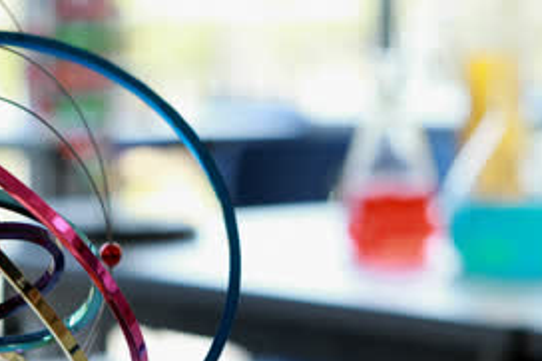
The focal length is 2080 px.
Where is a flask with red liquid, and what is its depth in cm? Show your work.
Pixel: (389, 180)
Edge pixels: (389, 52), (389, 266)
Size in pixels = 266 - 52 = 214 px
Actual size ~ 16.6 cm
Depth = focal length * actual size / size in pixels = 2080 * 16.6 / 214 = 161.3 cm
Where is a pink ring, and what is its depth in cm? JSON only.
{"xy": [20, 196], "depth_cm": 78.0}
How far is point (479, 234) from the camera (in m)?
1.556
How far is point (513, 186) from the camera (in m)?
1.528
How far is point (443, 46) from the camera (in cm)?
172.9
